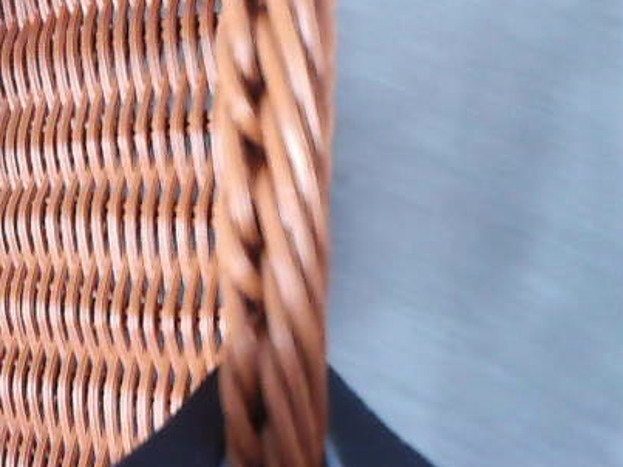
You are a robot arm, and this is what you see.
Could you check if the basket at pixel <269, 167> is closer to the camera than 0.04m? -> nope
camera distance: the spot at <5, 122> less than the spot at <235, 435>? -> nope
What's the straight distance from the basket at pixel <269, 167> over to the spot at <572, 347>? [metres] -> 0.133m
